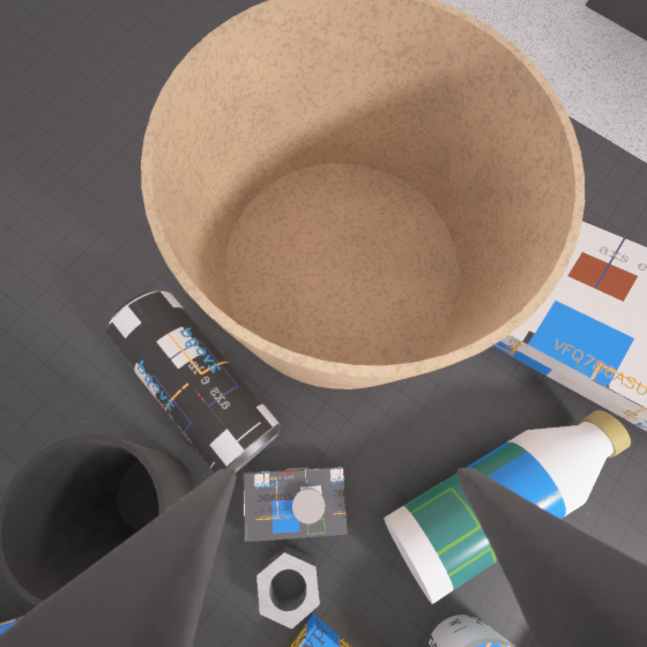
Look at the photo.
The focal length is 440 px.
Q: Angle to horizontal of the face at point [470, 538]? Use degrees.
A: 2
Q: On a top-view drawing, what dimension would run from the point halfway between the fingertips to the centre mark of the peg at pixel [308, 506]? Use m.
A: 0.035
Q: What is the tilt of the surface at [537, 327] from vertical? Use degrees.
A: 75
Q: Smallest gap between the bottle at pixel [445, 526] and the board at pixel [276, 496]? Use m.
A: 0.026
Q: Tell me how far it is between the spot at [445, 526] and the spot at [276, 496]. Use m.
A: 0.111
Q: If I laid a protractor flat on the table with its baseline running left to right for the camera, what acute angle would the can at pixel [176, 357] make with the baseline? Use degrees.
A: 49
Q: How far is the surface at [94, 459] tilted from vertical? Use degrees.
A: 7
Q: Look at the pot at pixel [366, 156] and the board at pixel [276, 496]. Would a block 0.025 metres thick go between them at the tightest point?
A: yes
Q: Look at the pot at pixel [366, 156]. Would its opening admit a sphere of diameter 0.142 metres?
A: yes
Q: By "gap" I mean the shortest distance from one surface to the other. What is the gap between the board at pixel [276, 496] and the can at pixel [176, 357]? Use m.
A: 0.004
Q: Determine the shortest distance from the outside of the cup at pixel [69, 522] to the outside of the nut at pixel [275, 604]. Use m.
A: 0.060
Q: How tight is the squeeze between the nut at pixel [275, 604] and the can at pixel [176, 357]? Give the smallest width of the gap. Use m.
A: 0.061
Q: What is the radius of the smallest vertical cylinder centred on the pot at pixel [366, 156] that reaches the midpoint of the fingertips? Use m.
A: 0.149
